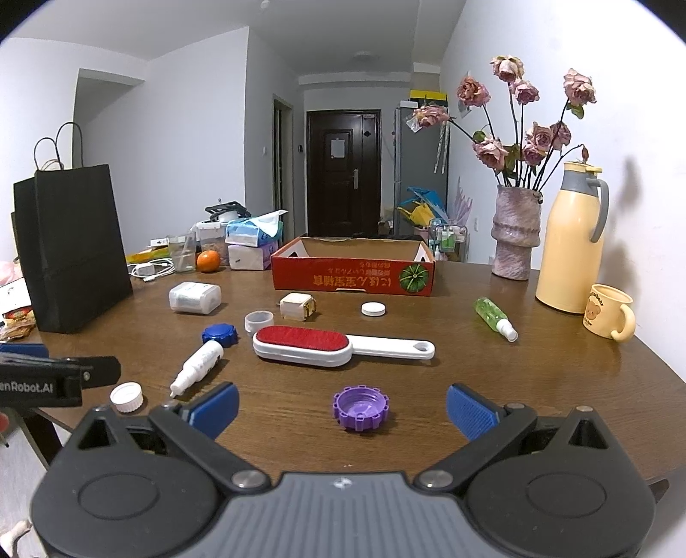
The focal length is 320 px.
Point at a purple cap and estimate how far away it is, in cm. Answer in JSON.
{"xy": [360, 407], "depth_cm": 30.8}
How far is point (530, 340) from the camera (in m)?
0.448
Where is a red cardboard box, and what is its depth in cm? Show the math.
Pixel: (308, 264)
Edge pixels: (271, 262), (434, 268)
Apparent size = sqrt((434 - 271)^2 + (268 - 262)^2) = 163 px
Physical size: about 32.3 cm
Depth = focal length * physical size / apparent size = 320 * 32.3 / 163 = 63.4 cm
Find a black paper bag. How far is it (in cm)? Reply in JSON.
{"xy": [77, 256], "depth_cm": 47.4}
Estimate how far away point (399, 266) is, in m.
0.602
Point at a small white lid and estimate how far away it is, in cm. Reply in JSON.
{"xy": [127, 396], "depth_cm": 29.1}
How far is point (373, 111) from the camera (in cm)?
422.6
